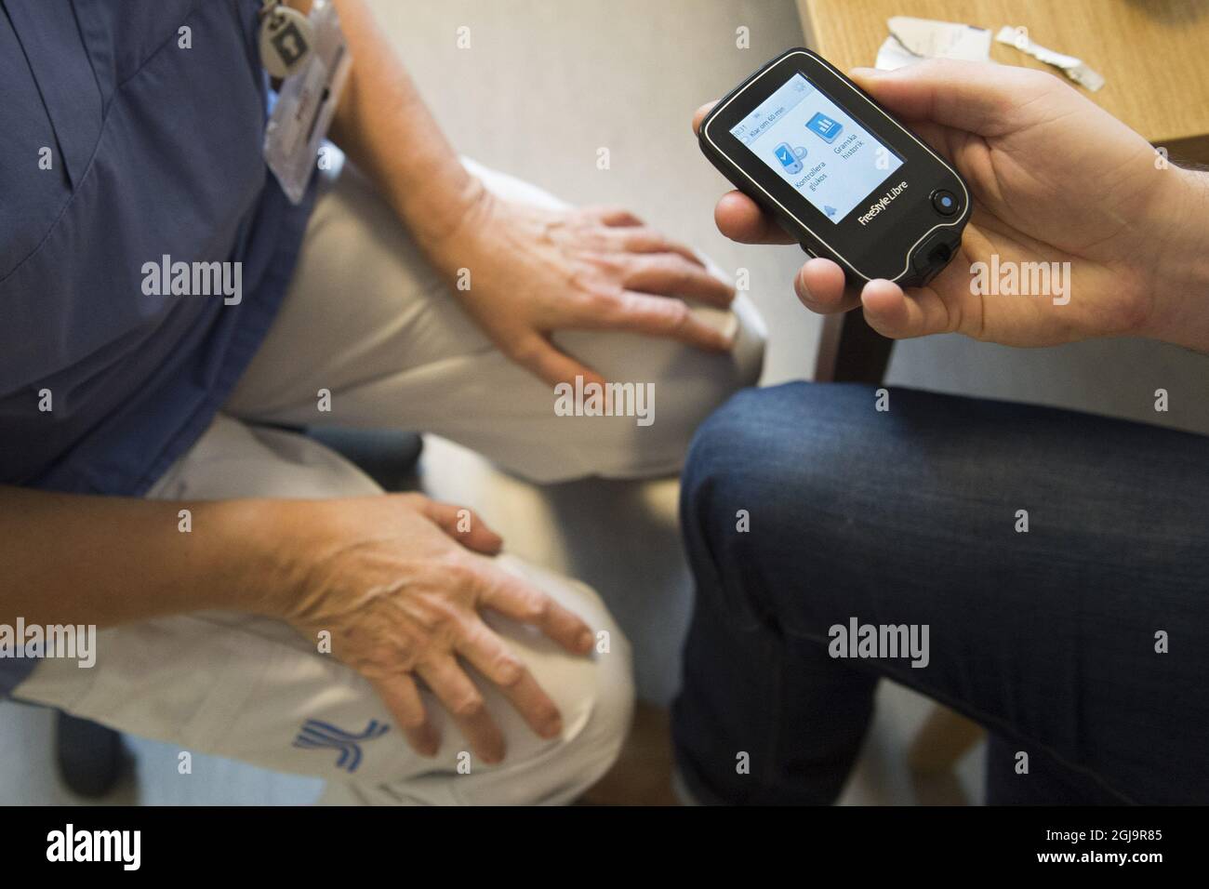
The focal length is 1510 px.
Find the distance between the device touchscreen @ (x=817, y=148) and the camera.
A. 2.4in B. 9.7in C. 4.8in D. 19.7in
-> D. 19.7in
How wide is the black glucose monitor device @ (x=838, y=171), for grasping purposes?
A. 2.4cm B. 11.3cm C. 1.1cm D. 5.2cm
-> D. 5.2cm
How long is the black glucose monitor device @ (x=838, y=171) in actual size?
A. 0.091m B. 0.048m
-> A. 0.091m
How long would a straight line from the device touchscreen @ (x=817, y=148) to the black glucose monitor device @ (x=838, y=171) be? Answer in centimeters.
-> 1.1cm.
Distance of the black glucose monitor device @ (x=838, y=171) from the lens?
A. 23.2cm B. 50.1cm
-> B. 50.1cm
